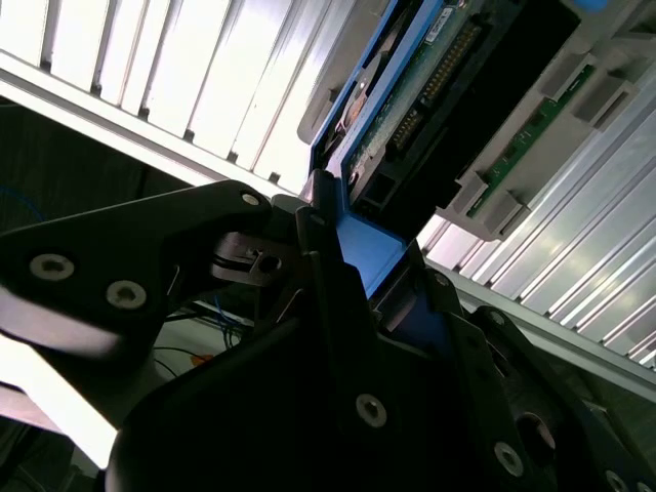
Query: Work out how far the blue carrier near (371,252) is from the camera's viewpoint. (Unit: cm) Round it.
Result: About 14 centimetres.
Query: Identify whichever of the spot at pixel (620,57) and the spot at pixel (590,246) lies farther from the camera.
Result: The spot at pixel (590,246).
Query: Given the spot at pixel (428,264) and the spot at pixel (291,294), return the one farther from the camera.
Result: The farther one is the spot at pixel (428,264).
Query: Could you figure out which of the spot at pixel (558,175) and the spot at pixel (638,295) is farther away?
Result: The spot at pixel (638,295), it's more distant.
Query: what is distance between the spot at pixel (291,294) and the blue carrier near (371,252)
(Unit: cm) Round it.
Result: Estimated: 5 centimetres.
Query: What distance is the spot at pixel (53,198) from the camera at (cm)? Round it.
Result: Its depth is about 132 centimetres.
